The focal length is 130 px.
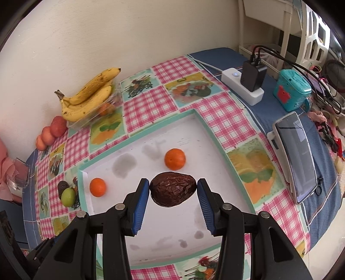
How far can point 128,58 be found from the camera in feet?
1.128

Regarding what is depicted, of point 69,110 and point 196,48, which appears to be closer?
point 69,110

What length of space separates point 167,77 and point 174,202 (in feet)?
1.154

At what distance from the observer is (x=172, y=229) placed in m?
0.188

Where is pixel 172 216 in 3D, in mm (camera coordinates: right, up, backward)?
(0, -112, -198)

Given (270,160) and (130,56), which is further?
(130,56)

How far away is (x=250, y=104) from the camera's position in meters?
0.254

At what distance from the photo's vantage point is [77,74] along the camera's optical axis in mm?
310

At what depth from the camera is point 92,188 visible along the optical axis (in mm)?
216

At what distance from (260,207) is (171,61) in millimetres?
468

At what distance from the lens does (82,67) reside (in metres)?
0.296

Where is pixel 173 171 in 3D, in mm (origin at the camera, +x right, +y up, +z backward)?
(3, -41, -229)

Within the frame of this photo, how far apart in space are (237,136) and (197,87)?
0.511ft

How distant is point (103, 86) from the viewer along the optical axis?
0.982 ft

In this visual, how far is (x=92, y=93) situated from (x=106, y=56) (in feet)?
0.457

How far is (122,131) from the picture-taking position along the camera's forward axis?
289mm
